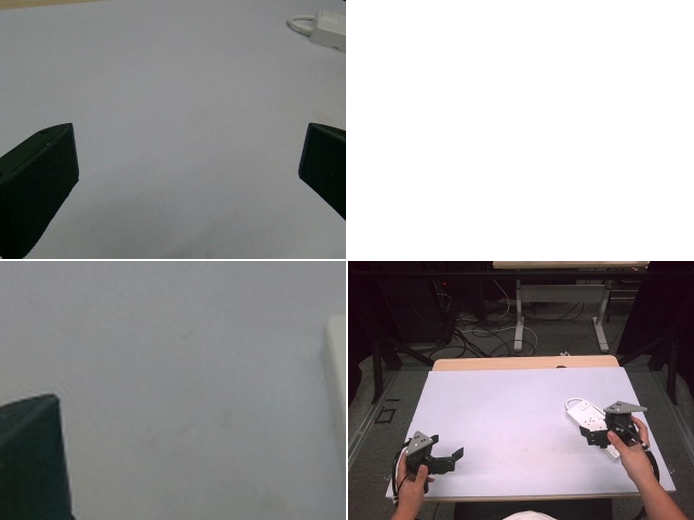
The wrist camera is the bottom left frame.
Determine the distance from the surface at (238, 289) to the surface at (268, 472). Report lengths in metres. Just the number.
0.109
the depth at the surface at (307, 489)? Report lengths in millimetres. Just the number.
214
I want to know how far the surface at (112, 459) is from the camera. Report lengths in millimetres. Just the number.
239
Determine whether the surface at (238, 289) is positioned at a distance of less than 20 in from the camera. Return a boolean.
True
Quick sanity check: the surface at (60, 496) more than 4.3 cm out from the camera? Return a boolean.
True
